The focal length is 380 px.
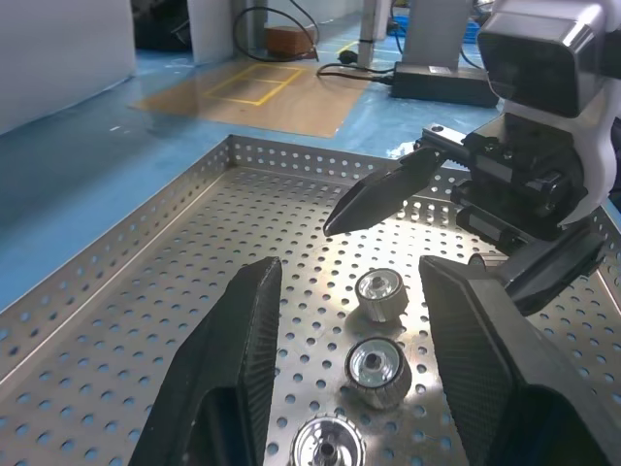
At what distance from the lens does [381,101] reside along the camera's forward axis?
2.380ft

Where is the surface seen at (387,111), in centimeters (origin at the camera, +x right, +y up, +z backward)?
(13.8, 22.3, -67.4)

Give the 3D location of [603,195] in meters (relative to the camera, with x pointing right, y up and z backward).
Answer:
(0.128, 0.018, -0.163)

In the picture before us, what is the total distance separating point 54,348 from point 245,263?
14.6cm

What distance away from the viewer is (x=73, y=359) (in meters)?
0.244

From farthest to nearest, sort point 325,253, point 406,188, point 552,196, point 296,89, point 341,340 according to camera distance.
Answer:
point 296,89
point 325,253
point 341,340
point 406,188
point 552,196

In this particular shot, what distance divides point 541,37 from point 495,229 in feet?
0.303

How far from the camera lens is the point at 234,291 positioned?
8.1cm

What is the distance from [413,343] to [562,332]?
105 millimetres

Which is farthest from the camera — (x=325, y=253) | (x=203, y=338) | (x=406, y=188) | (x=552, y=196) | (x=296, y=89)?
(x=296, y=89)

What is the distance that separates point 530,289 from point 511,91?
87 millimetres

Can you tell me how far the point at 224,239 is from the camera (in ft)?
1.166

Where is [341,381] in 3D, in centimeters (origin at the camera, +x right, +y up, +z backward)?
(1.9, -8.9, -23.5)

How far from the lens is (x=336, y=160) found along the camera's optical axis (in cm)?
44.3

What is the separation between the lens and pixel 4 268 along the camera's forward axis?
310mm

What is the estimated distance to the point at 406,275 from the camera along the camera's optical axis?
0.318 meters

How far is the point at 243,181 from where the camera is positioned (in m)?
0.449

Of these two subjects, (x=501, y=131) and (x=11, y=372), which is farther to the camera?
(x=11, y=372)

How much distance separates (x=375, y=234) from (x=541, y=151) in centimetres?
20.5

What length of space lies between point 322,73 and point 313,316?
0.728 m

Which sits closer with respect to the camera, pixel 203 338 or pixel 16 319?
pixel 203 338

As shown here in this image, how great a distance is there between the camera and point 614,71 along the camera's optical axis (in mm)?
141

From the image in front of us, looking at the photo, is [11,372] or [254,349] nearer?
[254,349]
